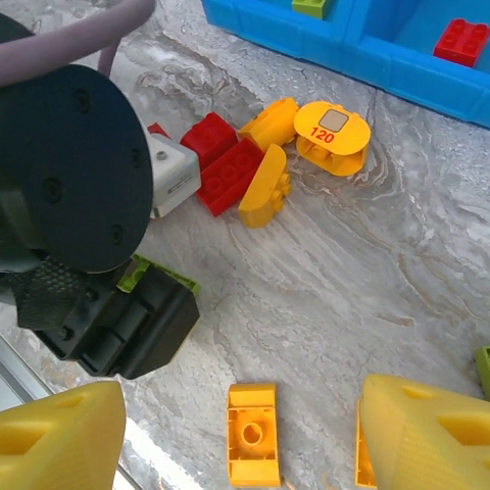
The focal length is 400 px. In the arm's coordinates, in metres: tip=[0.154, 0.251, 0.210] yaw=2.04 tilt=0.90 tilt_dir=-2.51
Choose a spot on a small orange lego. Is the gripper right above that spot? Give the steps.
Small orange lego: at (253, 431)
Going straight down, the gripper lands at: (301, 419)
Gap right in the picture ≈ -0.030 m
Gap up in the picture ≈ -0.007 m
Picture right, in the arm's axes = (cos(yaw), sin(yaw)) = (cos(2.04), sin(2.04)) = (-0.452, 0.892)
Picture up, in the arm's axes = (-sin(yaw), cos(yaw)) = (-0.892, -0.452)
Move = gap right * picture right + gap up * picture up = -0.030 * (-0.452, 0.892) + (-0.007) * (-0.892, -0.452) = (0.020, -0.024) m
Goal = tip + move = (0.154, 0.251) + (0.020, -0.024) = (0.174, 0.227) m
Length of the move = sqrt(0.020^2 + (-0.024)^2) = 0.031 m
Lined up (within 0.02 m)? 0.031 >= 0.02, so no
